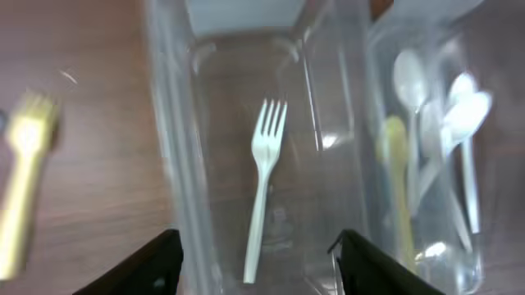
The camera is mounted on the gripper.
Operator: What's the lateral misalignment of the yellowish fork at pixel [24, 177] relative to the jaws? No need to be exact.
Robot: left: 201 mm
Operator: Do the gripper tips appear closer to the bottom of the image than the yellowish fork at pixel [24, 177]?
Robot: yes
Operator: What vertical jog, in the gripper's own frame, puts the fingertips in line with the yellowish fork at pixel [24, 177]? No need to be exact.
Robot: down: 48 mm
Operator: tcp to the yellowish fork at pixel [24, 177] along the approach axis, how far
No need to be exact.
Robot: about 117 mm
